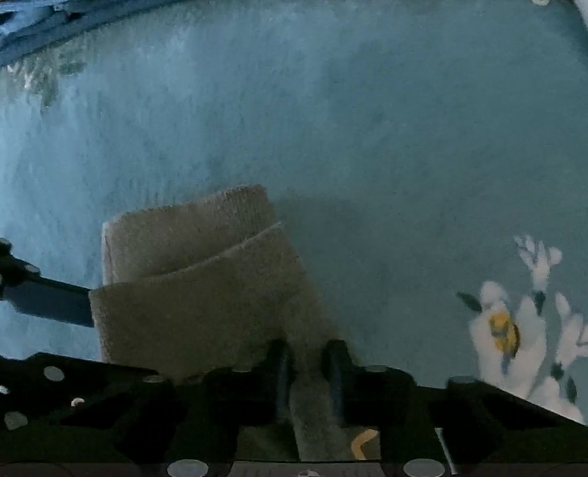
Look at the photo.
Prompt: Relative to the camera, is the surface at (380,226) farther off than the surface at (27,278)? Answer yes or no.
Response: Yes.

Prompt: Identify the one closer to the camera: the surface at (335,210) or the surface at (152,236). Tell me briefly.
Response: Looks like the surface at (152,236).

Prompt: Camera-to-surface at (364,107) range in meters? Tell me briefly.
Response: 0.219m.

Prompt: please estimate depth for the surface at (264,34)
In meters, please. Tell me briefly.
Response: Looks like 0.232m.

Prompt: At what distance from the camera does the surface at (91,190) appear in meters? Tell me briefly.
Response: About 0.211m from the camera.

Prompt: The surface at (380,226) to the surface at (335,210), how far in meters? Tell me briefly.
Response: Around 0.025m.

